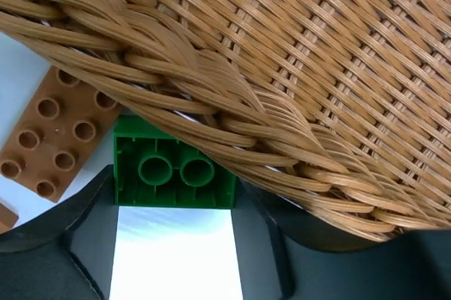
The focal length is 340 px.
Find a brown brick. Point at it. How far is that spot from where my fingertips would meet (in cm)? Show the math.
Where the fingertips would meet: at (175, 173), depth: about 14.9 cm
Brown brick: at (59, 133), depth: about 13.6 cm
Ahead = object depth - fingertip depth = 13.6 - 14.9 = -1.3 cm
Right of the fingertips: about -4.6 cm
Down from the fingertips: about -1.8 cm
Straight-line distance = sqrt(ahead^2 + right^2 + down^2) = sqrt((-1.3)^2 + (-4.6)^2 + (-1.8)^2) = 5.1 cm
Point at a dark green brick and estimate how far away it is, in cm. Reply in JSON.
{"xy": [174, 170], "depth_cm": 13.7}
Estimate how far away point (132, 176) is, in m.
0.136
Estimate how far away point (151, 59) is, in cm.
7.7
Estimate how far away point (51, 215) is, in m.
0.091
